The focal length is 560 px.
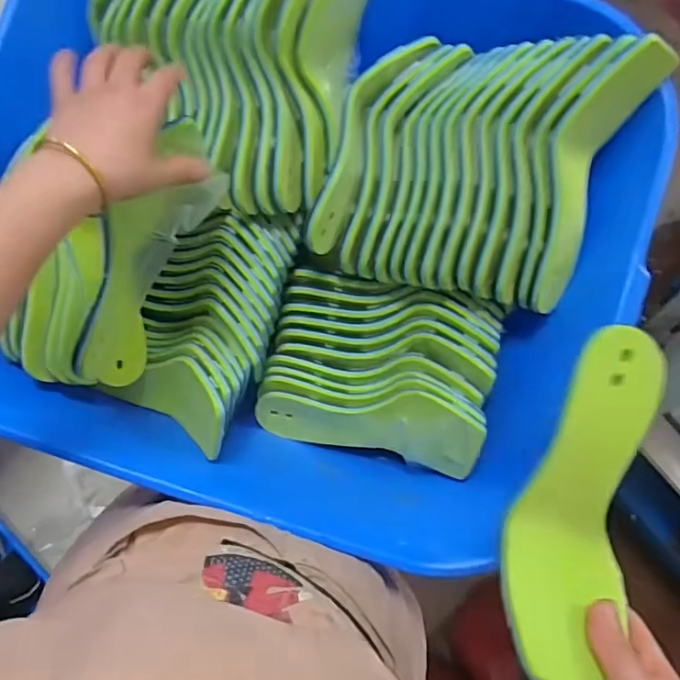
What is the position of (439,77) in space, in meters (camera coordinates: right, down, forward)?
(0.089, -0.242, 0.546)

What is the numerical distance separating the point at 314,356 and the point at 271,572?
0.27 m

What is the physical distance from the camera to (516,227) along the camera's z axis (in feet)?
1.69

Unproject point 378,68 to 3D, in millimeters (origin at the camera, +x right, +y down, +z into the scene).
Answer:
(33, -252, 543)

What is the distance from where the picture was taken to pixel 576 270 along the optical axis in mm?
540

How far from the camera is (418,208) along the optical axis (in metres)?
0.54

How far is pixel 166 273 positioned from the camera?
559 millimetres

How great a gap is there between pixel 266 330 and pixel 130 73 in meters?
0.24

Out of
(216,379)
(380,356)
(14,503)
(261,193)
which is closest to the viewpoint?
(216,379)

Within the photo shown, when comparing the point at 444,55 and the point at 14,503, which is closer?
the point at 444,55

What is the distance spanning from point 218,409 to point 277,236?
0.20m

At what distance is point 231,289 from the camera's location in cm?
54.1

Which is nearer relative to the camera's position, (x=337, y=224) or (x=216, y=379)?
(x=216, y=379)

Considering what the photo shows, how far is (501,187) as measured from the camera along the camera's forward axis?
1.700 feet

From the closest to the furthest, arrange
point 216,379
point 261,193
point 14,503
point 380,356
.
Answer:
point 216,379
point 261,193
point 380,356
point 14,503

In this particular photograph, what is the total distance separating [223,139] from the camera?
0.53 metres

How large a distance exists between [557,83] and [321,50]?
0.21 metres

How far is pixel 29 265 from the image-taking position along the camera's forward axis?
12.76 inches

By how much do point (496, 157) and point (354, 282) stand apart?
176 millimetres

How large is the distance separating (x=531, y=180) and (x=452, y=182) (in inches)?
2.60

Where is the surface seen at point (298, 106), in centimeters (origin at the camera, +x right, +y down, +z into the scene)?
(-4.1, -21.7, 53.3)

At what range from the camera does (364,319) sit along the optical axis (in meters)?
0.60
